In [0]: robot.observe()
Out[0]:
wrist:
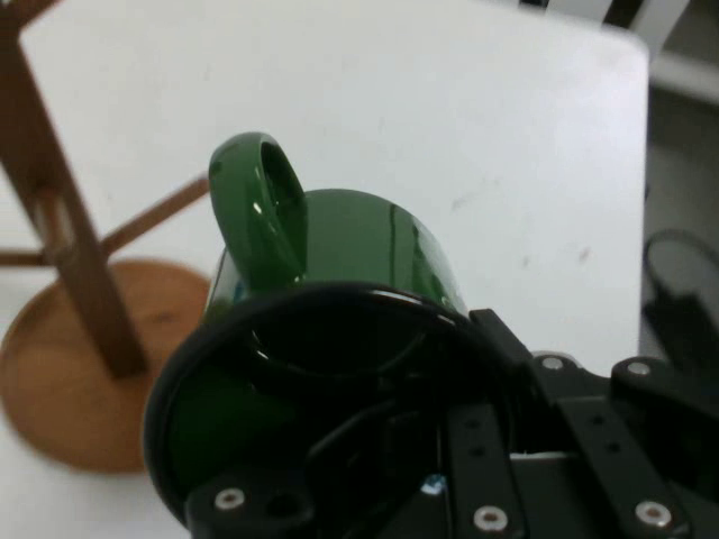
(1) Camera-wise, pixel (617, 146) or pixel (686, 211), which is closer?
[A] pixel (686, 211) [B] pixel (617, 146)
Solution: [B] pixel (617, 146)
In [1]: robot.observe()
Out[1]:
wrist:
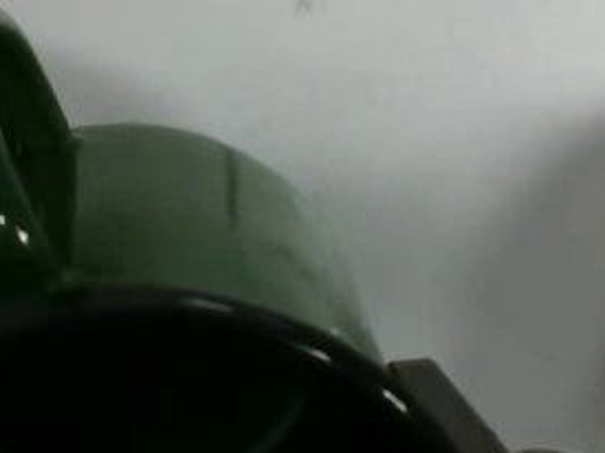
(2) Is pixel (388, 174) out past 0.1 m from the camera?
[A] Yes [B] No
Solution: [A] Yes
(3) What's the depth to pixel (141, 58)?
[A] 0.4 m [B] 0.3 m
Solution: [B] 0.3 m
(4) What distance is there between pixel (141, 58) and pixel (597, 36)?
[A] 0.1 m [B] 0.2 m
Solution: [A] 0.1 m
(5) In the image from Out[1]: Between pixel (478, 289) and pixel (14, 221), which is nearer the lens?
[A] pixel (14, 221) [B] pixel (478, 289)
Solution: [A] pixel (14, 221)
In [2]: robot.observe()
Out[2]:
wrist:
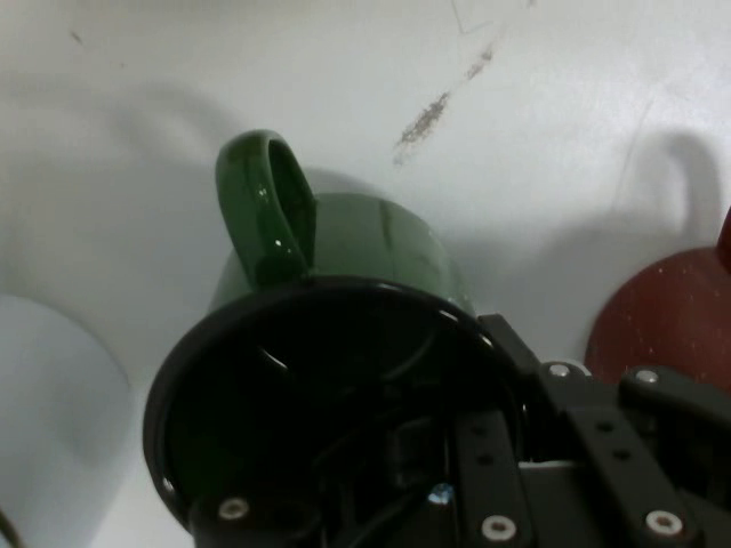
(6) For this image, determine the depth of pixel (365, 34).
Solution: 0.2 m
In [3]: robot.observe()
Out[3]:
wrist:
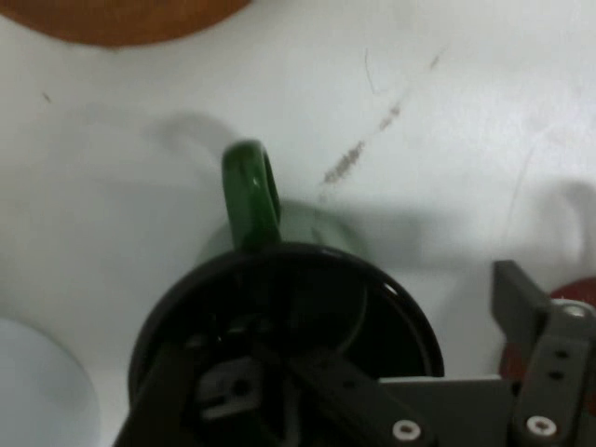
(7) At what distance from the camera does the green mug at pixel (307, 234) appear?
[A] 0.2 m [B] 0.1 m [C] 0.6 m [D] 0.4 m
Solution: [A] 0.2 m
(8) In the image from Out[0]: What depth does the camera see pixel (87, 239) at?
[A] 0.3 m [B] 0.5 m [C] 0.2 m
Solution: [A] 0.3 m
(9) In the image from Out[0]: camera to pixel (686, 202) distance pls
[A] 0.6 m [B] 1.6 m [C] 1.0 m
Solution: [B] 1.6 m
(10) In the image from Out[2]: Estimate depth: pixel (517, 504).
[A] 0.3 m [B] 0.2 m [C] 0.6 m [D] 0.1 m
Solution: [D] 0.1 m
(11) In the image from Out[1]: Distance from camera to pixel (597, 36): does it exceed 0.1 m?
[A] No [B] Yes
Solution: [B] Yes
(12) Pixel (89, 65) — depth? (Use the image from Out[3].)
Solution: 0.2 m
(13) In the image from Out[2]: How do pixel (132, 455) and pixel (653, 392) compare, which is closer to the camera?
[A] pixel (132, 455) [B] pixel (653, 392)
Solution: [B] pixel (653, 392)
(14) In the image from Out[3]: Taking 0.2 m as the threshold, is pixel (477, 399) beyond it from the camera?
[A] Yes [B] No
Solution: [B] No
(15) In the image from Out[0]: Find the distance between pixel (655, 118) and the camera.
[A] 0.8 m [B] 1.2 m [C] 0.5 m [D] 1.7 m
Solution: [D] 1.7 m
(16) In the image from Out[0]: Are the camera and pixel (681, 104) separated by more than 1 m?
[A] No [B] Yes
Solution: [B] Yes
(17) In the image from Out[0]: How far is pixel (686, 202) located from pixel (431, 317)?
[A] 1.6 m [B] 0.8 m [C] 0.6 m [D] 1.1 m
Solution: [A] 1.6 m
